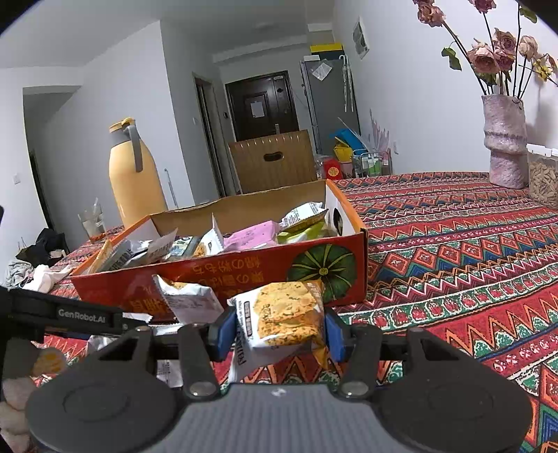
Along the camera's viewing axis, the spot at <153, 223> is 43.6 centimeters out.
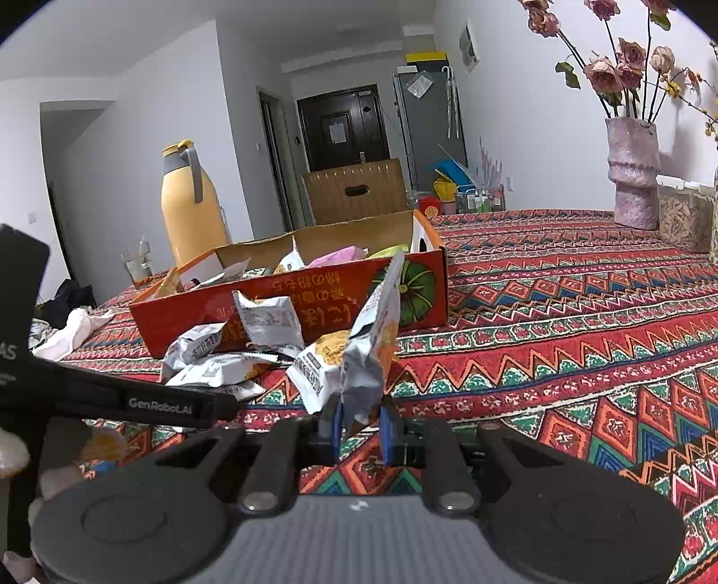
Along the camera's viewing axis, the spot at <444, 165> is 247.7 centimeters out.
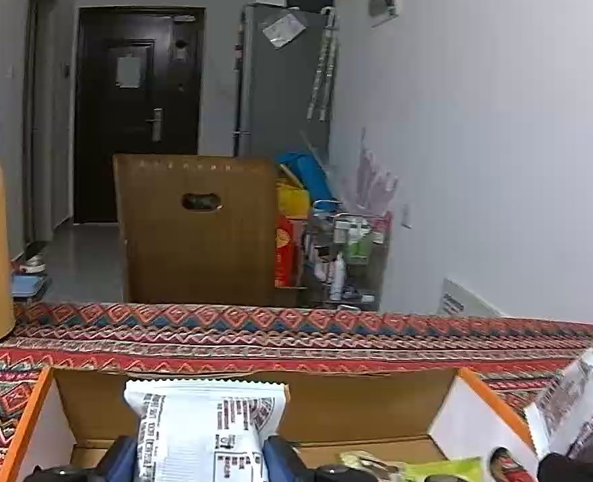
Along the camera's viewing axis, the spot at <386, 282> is 214.1 centimeters out.
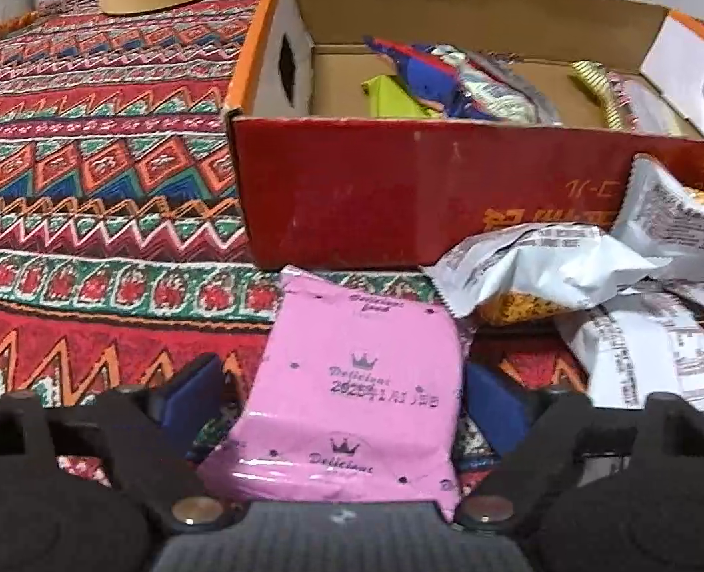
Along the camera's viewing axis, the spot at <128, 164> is 24.6 centimeters out.
